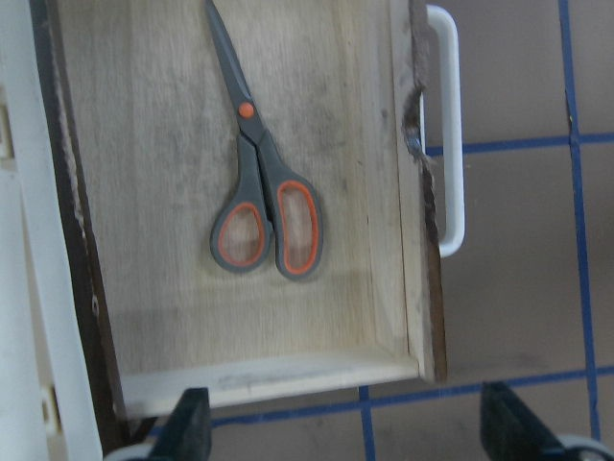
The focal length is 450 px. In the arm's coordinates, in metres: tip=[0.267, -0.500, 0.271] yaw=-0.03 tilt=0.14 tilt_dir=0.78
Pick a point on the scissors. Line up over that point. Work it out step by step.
Scissors: at (273, 199)
Where the gripper would land: (307, 311)
Offset right in the image ≈ -0.022 m
Offset up in the image ≈ 0.079 m
Image right, in the arm's axes = (cos(yaw), sin(yaw)) = (cos(-0.03), sin(-0.03)) = (1.000, -0.030)
Image up, in the arm's axes = (-sin(yaw), cos(yaw)) = (0.030, 1.000)
Move = offset right · image right + offset up · image up = -0.022 · (1.000, -0.030) + 0.079 · (0.030, 1.000) = (-0.020, 0.080) m
New position = tip + move = (0.267, -0.500) + (-0.020, 0.080) = (0.247, -0.420) m
Length of the move = √((-0.020)² + 0.080²) = 0.082 m
Lined up before the move (within 0.02 m)? 0.082 ≥ 0.02, so no
